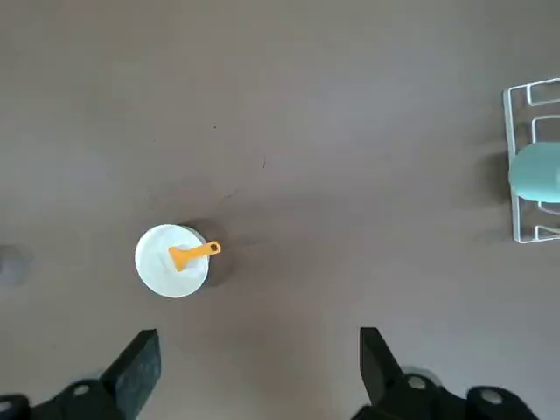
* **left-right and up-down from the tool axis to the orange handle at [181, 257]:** 15.5 centimetres left, 6.7 centimetres down
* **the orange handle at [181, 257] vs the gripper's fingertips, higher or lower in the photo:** higher
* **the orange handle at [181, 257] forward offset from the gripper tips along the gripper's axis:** 39.1 centimetres
